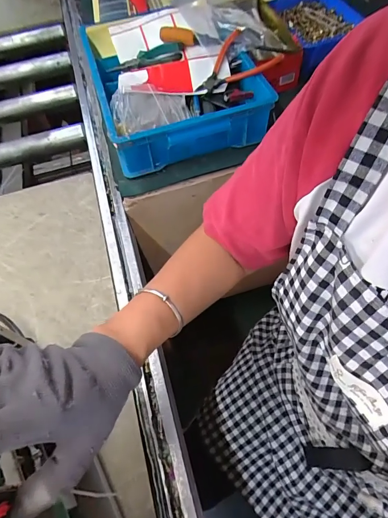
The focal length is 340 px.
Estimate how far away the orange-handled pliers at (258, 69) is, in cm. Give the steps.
Edges: (242, 30), (206, 93)
Actual span parallel to the image plane ~ 13.1 cm
Span in the image = sqrt((242 - 206)**2 + (93 - 30)**2) = 73 px
Distance from the camera = focal length * actual span / span in the image = 340 * 13.1 / 73 = 61.0 cm
